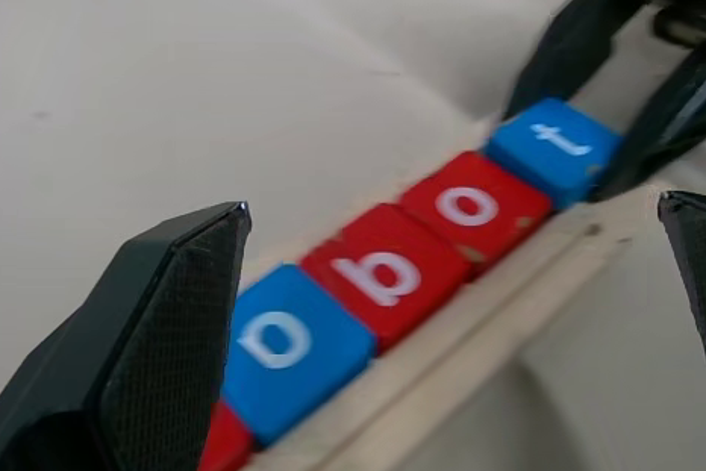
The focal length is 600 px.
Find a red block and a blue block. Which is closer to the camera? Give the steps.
Red block: pixel (385, 267), depth ≈ 14.4 cm
Blue block: pixel (553, 147), depth ≈ 16.8 cm
Compare the depths: 14.4 < 16.8
Closer: red block
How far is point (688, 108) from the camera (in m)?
0.158
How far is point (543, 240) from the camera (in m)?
0.160
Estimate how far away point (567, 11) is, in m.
0.194
